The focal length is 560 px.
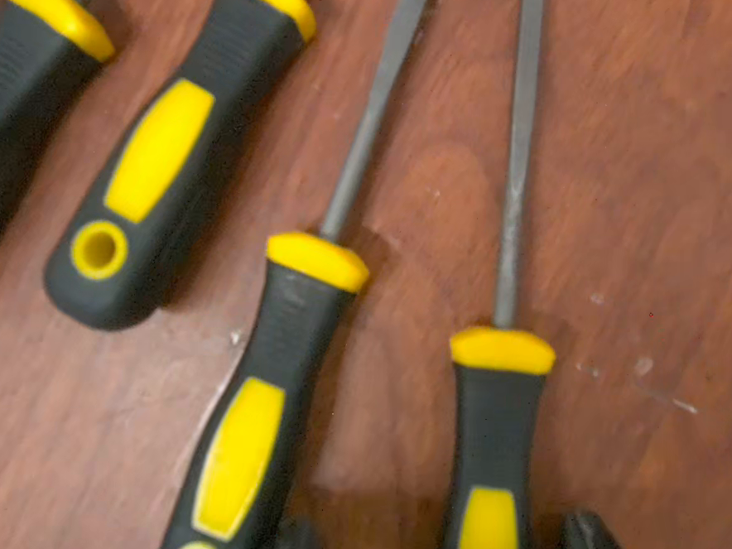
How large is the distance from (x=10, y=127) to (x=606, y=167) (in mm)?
101

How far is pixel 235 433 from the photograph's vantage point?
0.091 meters

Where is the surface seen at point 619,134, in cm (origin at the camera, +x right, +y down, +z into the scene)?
(4.6, -2.4, 9.4)

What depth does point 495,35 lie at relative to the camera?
97 mm

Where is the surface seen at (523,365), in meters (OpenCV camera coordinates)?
(0.025, 0.013, 0.087)

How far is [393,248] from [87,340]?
0.056 meters

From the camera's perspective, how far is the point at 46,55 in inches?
3.90

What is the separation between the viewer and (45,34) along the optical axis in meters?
0.099

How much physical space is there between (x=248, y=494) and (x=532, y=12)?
3.45 inches

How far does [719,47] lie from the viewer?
0.297ft

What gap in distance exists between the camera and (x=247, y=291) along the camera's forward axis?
104 millimetres

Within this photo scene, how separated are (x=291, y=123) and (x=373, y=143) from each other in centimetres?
1.6

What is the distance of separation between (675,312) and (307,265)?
0.211 ft

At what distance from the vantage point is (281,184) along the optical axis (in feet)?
0.337

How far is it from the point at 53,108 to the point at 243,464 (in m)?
0.067

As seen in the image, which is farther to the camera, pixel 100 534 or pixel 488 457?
pixel 100 534

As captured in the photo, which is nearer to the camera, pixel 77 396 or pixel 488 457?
pixel 488 457

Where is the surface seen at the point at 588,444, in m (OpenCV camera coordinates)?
(0.039, 0.028, 0.095)

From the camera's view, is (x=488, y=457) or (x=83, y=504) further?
(x=83, y=504)

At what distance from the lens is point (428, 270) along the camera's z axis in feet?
0.323

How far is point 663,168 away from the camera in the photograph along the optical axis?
0.093m
